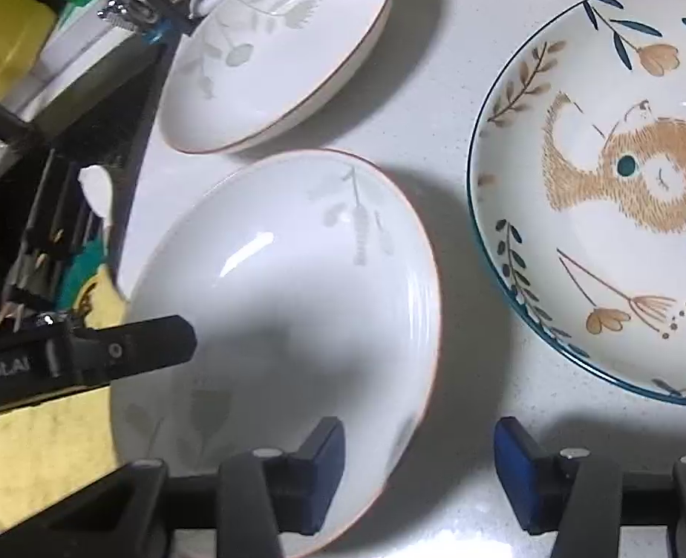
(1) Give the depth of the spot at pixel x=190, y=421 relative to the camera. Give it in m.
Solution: 0.266 m or so.
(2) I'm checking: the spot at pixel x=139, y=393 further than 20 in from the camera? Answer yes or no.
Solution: no
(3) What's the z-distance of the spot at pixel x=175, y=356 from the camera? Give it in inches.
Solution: Close to 8.2 in.
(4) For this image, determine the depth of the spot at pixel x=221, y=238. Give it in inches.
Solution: 11.2 in from the camera.
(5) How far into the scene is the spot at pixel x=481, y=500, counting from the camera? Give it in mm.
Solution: I'd say 185 mm.
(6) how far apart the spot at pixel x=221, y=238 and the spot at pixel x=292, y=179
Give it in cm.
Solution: About 5.3 cm.
